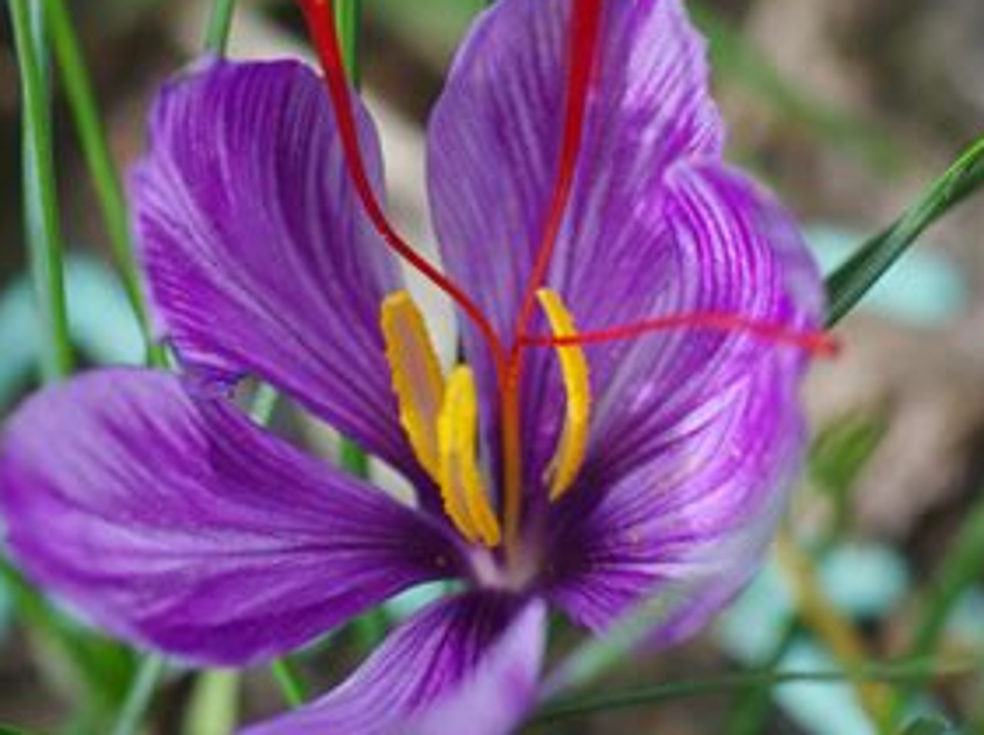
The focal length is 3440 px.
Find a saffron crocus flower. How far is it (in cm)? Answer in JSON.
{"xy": [488, 442], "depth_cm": 26.9}
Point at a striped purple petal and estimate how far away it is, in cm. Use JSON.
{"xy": [197, 519], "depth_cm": 24.4}
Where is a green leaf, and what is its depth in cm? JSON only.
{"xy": [85, 113], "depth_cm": 27.6}
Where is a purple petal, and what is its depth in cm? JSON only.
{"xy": [527, 141], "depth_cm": 26.0}
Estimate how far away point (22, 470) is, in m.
0.228
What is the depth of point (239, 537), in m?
0.247
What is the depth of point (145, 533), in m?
0.238
